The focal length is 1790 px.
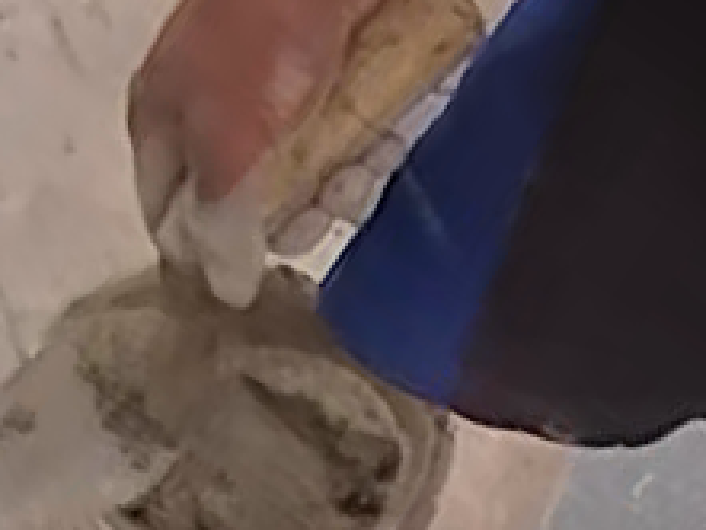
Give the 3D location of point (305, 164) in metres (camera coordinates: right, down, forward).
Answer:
(-0.015, -0.032, 0.570)

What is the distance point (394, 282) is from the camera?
599 millimetres

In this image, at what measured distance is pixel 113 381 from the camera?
61.8cm

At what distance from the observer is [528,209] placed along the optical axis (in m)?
0.572

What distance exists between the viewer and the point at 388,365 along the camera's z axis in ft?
1.961

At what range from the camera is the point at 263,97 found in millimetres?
541

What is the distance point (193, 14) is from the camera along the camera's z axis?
55.1 centimetres

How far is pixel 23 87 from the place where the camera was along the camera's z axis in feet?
5.019

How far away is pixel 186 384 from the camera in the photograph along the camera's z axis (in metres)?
0.601

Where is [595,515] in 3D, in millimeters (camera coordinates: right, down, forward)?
(159, 165, 1164)

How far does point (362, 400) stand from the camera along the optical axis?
115.0 cm
